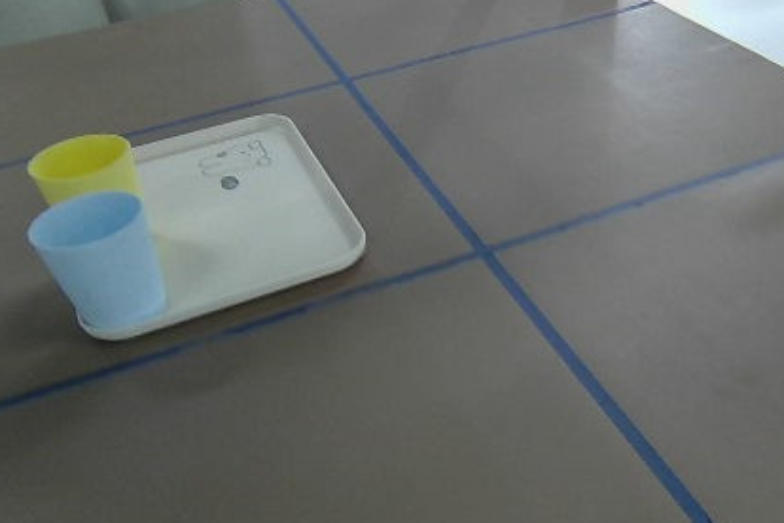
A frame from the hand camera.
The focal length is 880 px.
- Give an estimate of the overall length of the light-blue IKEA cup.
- 0.100m
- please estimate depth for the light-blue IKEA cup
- 0.640m
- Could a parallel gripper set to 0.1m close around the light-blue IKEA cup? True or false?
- true
